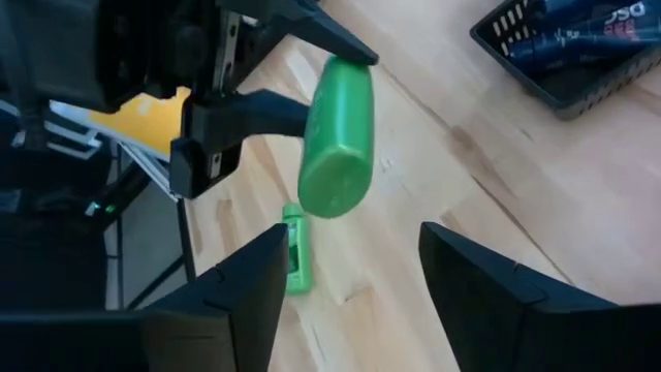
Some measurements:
Starting from the middle of the photo, should the arm slide left or right to touch the dark blue tube at (614,36)? Format: JSON
Answer:
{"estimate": "right"}
If the arm swaps the places of the green tube at (338,148) and the dark blue tube at (614,36), which way does the green tube at (338,148) travel in the image, right or left? Format: JSON
Answer:
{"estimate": "right"}
If the robot collected items in top-down order as shown in the photo, which of the green tube at (338,148) or the dark blue tube at (614,36) would be collected later? Format: JSON
Answer:
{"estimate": "the green tube"}
Is `depth(the green tube at (338,148)) - depth(the dark blue tube at (614,36))` negative or positive? Format: JSON
Answer:
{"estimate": "negative"}
